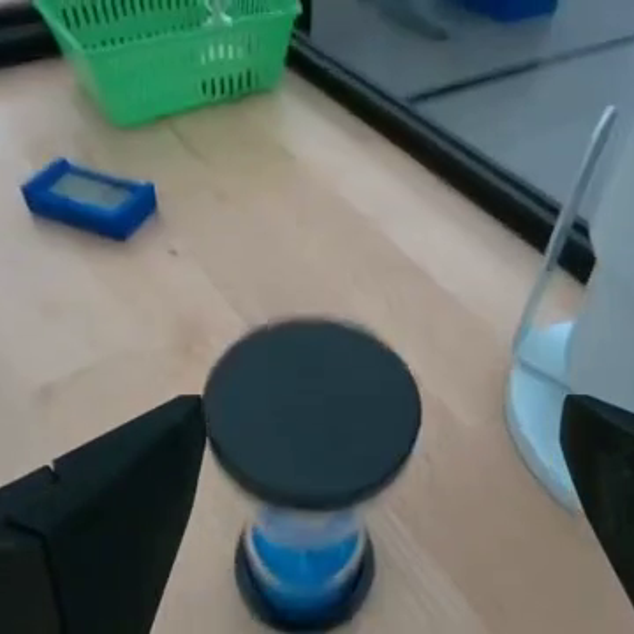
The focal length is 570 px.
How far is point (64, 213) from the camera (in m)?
0.300
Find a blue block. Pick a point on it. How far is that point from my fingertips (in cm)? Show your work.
Where the fingertips would meet: at (383, 417), depth ≈ 10.9 cm
Blue block: at (103, 203), depth ≈ 30.1 cm
Ahead = object depth - fingertip depth = 30.1 - 10.9 = 19.2 cm
Right of the fingertips ≈ -12.9 cm
Down from the fingertips ≈ -8.0 cm
Total distance = sqrt(ahead^2 + right^2 + down^2) = sqrt(19.2^2 + (-12.9)^2 + (-8.0)^2) = 24.5 cm
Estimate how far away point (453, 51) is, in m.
2.417
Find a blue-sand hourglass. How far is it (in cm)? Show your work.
Position in the image: (310, 395)
Edges: (242, 487), (409, 455)
Apparent span = sqrt((409 - 242)^2 + (487 - 455)^2) = 170 px
Actual span ≈ 3.3 cm
Distance from the camera = focal length * actual span / apparent span = 570 * 3.3 / 170 = 11.1 cm
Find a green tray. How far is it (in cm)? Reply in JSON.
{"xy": [161, 60], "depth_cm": 35.6}
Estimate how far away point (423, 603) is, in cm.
18.8
